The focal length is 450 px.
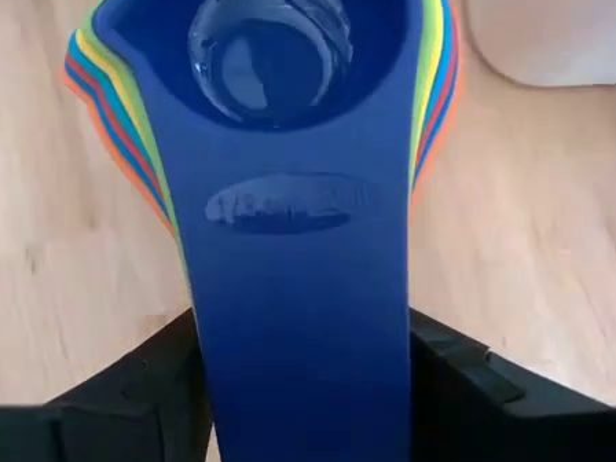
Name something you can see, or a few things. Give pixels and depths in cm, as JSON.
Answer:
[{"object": "measuring cups", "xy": [277, 149], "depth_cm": 6.3}]

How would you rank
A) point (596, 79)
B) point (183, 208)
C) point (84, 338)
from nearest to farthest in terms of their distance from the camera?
point (183, 208), point (84, 338), point (596, 79)

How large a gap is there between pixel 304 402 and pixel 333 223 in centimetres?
3.0

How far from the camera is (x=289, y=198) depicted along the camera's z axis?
64mm

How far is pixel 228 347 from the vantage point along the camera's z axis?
0.225ft

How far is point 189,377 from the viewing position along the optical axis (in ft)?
0.225

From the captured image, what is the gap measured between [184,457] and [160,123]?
52 mm

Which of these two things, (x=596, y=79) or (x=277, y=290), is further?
(x=596, y=79)

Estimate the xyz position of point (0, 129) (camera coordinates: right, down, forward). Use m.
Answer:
(-0.110, -0.036, 0.148)

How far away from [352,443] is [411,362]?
0.059 ft

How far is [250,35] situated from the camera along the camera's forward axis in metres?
0.067

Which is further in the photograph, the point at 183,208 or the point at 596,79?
the point at 596,79

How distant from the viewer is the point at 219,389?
0.229ft

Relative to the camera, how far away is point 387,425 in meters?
0.075

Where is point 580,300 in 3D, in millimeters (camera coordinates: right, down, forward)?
(89, 23, 155)

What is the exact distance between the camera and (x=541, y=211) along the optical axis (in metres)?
0.158

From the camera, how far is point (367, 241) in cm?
6.7

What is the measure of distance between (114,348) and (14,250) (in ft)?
0.161
